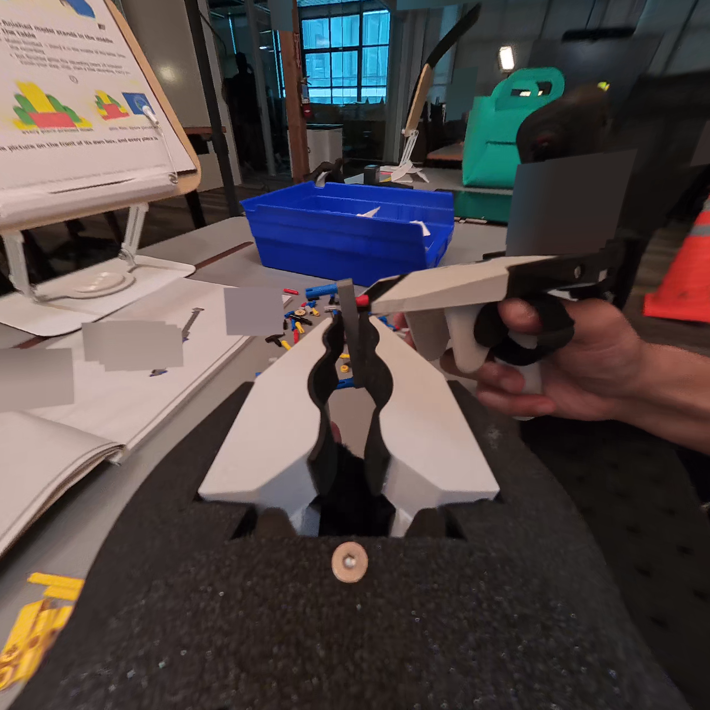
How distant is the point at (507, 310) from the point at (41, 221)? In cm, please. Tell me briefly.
Around 43.5 cm, point to point.
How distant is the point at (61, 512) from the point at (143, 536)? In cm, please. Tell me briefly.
Around 21.3 cm, point to point.
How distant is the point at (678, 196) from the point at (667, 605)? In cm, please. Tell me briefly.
Around 104.8 cm, point to point.
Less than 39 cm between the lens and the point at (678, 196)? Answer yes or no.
No.
